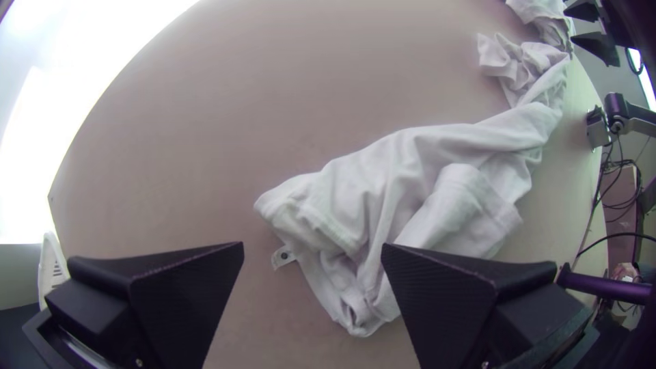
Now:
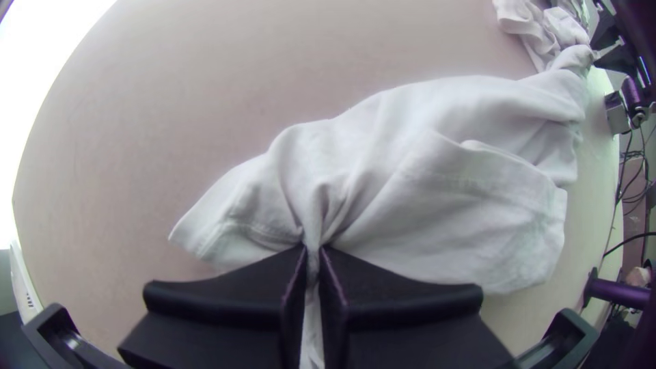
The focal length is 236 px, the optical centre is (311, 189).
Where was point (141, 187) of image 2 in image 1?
[221, 191]
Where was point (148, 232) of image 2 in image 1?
[227, 222]
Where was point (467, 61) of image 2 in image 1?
[446, 107]
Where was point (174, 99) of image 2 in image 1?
[246, 131]
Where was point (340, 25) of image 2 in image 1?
[360, 85]
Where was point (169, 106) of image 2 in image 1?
[242, 136]
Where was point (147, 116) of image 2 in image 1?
[224, 140]
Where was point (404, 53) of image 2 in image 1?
[401, 106]
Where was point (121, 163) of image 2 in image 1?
[201, 173]
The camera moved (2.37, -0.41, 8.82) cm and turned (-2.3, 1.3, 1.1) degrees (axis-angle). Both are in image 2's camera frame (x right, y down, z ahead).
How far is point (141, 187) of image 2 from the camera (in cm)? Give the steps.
Match in image 1: (221, 191)
Lens distortion: too large to triangulate
Depth ≈ 13.3 cm
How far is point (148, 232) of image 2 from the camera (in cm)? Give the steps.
Match in image 1: (227, 222)
Lens distortion: too large to triangulate
Depth ≈ 13.1 cm
